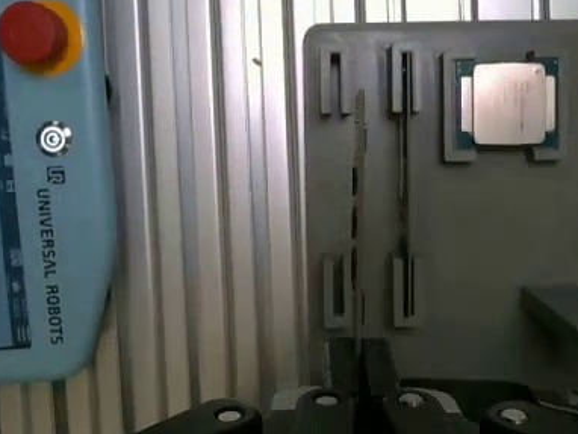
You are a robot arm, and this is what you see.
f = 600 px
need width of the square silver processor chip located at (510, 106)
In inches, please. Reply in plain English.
The physical width of the square silver processor chip located at (510, 106) comes out to 1.6 inches.
